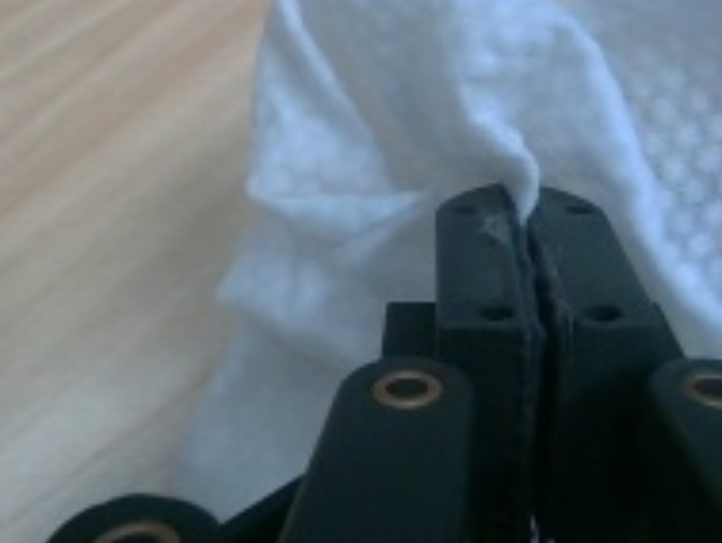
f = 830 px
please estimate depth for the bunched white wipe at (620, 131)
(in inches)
3.5 in
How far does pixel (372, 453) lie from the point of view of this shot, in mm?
63 mm
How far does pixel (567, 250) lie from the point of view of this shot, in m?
0.083 m
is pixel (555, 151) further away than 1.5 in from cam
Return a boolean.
true
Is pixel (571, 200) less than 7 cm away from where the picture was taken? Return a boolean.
false
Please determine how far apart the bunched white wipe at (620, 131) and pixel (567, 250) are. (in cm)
1.6 cm
